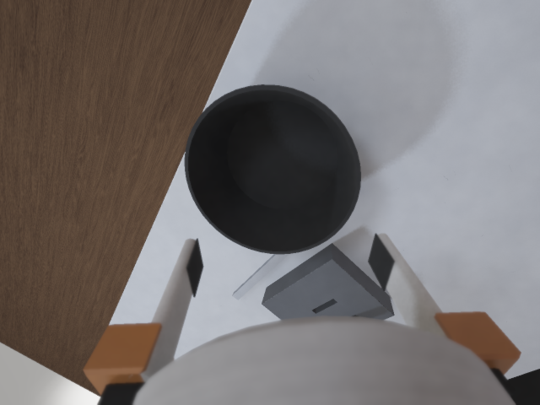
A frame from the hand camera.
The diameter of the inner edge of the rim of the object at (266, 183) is 150 millimeters.
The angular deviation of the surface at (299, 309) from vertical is 90 deg.
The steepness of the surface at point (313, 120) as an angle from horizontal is 1 deg.
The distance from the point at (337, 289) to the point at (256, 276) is 114 millimeters.
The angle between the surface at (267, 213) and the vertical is 18 deg.
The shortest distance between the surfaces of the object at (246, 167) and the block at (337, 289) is 49 millimeters.
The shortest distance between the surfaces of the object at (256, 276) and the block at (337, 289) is 18 millimeters.
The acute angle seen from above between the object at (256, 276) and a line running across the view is 54 deg.
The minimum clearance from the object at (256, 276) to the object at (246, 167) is 43 millimeters.
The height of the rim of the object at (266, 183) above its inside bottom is 64 millimeters.
